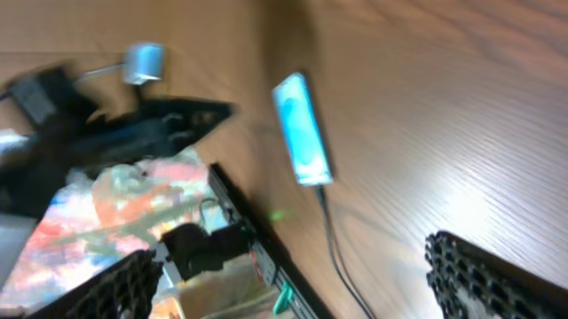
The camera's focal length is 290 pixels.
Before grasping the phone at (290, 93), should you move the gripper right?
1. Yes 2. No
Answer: 1
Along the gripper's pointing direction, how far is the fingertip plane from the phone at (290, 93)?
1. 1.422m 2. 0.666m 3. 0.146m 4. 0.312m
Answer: 4
